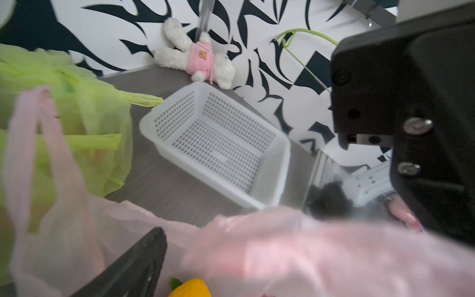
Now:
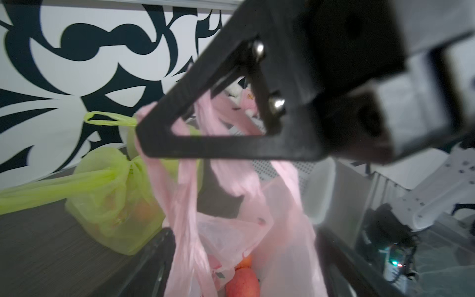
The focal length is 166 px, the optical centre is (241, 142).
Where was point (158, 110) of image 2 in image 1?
moved
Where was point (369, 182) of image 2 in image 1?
[314, 158]
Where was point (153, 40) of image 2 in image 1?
out of view
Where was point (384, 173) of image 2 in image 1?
[325, 151]
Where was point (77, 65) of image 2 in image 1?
out of view
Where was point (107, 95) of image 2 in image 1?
out of view
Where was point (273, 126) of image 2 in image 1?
moved
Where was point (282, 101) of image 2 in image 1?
moved
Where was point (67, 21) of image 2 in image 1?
out of view
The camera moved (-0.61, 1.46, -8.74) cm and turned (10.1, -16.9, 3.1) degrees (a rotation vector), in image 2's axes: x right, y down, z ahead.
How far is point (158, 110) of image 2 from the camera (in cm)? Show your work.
In image 1: it moved, so can't triangulate
Estimated depth: about 7.1 cm
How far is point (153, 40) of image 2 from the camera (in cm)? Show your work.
In image 1: out of view, so can't triangulate
Estimated depth: about 52.8 cm
